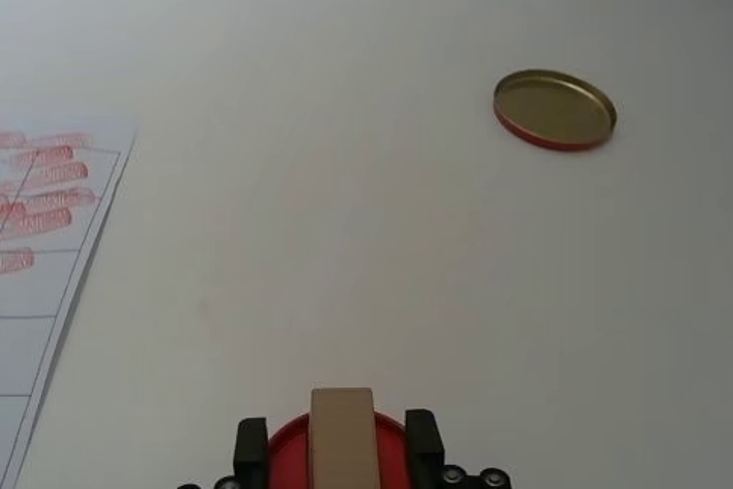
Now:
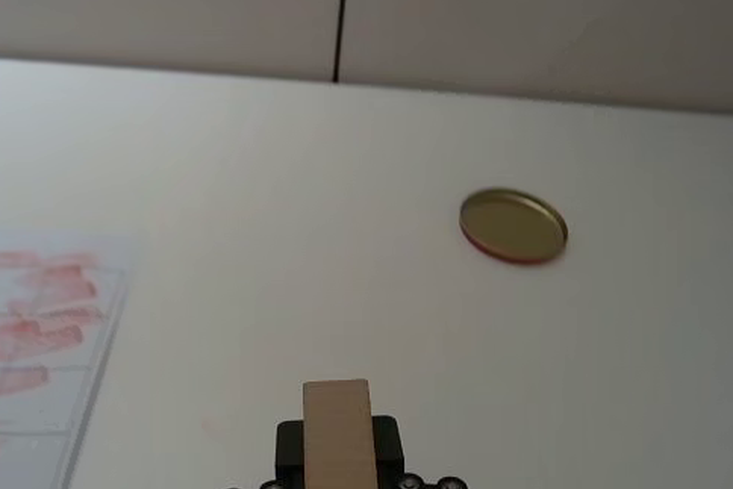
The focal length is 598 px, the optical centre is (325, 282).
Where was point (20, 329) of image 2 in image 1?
[5, 210]
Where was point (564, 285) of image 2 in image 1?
[610, 174]
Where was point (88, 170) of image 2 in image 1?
[82, 49]
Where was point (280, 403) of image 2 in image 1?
[290, 291]
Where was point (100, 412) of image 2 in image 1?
[91, 297]
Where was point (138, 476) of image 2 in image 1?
[131, 363]
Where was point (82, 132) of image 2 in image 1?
[76, 10]
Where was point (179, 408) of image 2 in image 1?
[177, 294]
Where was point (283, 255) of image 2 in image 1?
[296, 137]
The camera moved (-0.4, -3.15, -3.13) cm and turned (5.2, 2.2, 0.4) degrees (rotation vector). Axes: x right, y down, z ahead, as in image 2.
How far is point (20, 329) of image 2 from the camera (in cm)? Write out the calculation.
Same point in image 1: (5, 210)
Lens distortion: small
With the camera's turn undone = (5, 210) rotated by (-5.2, -2.2, -0.4) degrees = (-23, 266)
Parallax in y = 266 - 329 = -63 px
Pixels from centre = 266 - 282 = -16 px
Depth = (focal length × move down - pixels from centre × move ahead) / parallax = (598 × (-3.15) - (-16) × (-3.13)) / (-63) = (-1883.7 - 50.08) / (-63) = -1933.78 / (-63) = 30.7 cm
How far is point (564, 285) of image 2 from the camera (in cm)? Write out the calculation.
Same point in image 1: (610, 174)
Lens distortion: small
With the camera's turn undone = (610, 174) rotated by (-5.2, -2.2, -0.4) degrees = (579, 229)
Parallax in y = 229 - 285 = -56 px
Pixels from centre = 229 - 282 = -53 px
Depth = (focal length × move down - pixels from centre × move ahead) / parallax = (598 × (-3.15) - (-53) × (-3.13)) / (-56) = (-1883.7 - 165.89) / (-56) = -2049.59 / (-56) = 36.6 cm
